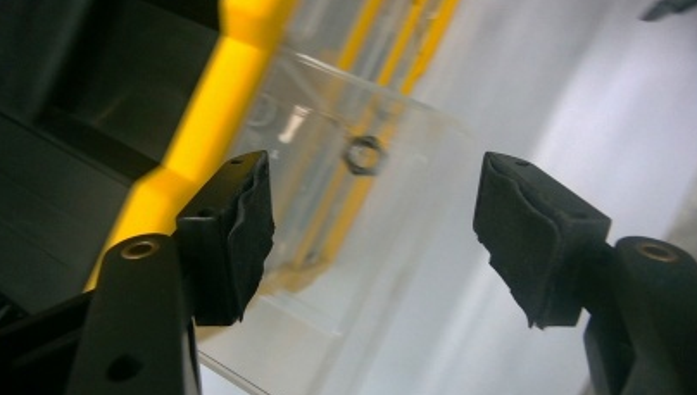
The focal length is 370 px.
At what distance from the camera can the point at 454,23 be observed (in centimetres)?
41.7

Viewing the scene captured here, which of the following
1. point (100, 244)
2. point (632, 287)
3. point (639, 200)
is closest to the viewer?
point (632, 287)

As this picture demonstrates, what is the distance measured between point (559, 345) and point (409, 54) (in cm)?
32.3

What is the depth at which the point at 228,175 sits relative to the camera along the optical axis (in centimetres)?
9.4

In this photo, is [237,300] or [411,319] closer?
[237,300]

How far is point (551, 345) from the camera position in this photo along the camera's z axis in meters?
0.379

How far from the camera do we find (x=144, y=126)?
134 millimetres

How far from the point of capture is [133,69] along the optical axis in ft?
0.449

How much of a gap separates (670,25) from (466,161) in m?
0.240

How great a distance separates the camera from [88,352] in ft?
0.172

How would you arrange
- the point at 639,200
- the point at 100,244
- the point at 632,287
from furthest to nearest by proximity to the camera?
the point at 639,200 > the point at 100,244 > the point at 632,287

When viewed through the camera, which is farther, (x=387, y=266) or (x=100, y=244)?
(x=387, y=266)

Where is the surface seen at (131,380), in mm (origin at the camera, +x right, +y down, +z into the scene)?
(-28, 24, 49)

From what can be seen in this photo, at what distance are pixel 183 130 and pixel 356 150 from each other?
9.2cm

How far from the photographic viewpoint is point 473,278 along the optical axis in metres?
0.398

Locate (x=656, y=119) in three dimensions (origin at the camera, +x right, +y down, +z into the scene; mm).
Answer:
(309, -78, 371)

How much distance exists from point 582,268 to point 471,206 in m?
0.337

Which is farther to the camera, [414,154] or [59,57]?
[414,154]

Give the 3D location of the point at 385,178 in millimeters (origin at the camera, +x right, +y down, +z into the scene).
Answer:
(42, -22, 423)

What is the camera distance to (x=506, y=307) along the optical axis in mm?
390

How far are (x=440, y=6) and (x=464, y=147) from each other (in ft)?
0.496

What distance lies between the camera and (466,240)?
1.319 ft

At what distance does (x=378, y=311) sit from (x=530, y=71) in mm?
309
